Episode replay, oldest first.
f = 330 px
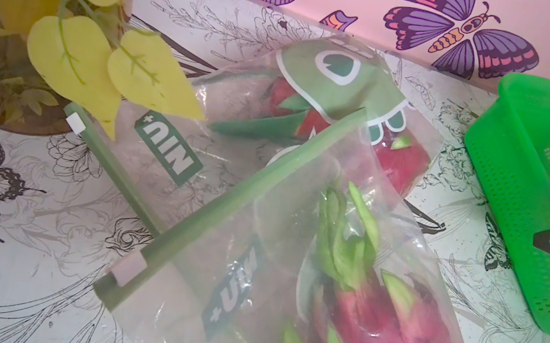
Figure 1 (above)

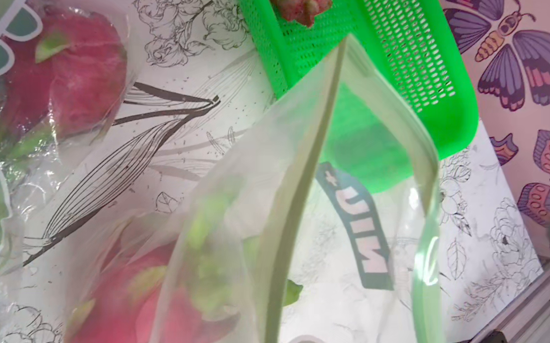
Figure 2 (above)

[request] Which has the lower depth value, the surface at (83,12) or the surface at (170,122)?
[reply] The surface at (83,12).
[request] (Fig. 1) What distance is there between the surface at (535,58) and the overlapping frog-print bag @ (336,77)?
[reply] About 55.6 cm.
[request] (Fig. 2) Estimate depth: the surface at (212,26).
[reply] About 43.7 cm.
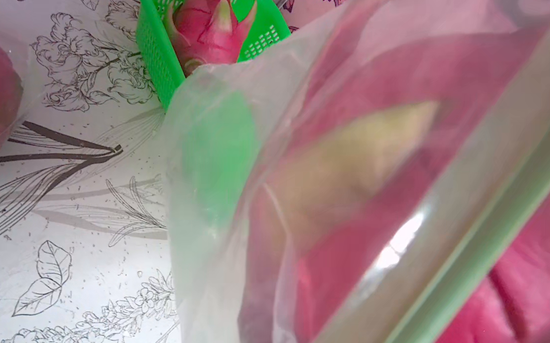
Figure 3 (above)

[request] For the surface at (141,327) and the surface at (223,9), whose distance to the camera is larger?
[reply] The surface at (223,9).
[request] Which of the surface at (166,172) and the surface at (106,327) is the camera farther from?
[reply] The surface at (166,172).
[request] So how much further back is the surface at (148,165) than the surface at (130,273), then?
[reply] About 6.6 cm.
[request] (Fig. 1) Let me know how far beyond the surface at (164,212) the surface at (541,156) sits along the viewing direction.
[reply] About 33.7 cm.
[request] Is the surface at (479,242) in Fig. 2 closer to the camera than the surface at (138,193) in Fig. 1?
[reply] No.
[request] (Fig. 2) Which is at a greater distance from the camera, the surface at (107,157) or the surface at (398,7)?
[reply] The surface at (398,7).
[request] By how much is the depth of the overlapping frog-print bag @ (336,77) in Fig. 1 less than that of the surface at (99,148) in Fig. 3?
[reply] 6.9 cm.
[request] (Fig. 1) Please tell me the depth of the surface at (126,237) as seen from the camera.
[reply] About 28.3 cm.
